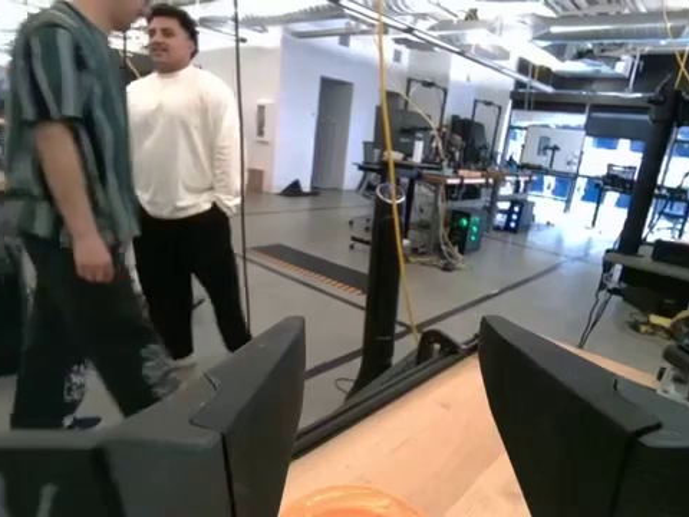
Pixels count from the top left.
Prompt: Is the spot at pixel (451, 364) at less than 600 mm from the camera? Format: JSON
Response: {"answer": false}

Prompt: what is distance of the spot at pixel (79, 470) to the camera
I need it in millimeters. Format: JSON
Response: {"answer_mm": 35}

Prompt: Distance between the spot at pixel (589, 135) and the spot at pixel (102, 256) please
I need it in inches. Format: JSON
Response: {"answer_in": 193.0}

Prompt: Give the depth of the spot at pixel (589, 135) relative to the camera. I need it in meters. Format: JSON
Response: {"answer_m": 4.733}

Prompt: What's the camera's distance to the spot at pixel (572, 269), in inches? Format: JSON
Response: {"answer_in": 186.8}

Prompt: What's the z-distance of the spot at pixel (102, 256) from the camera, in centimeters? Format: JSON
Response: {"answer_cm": 118.3}

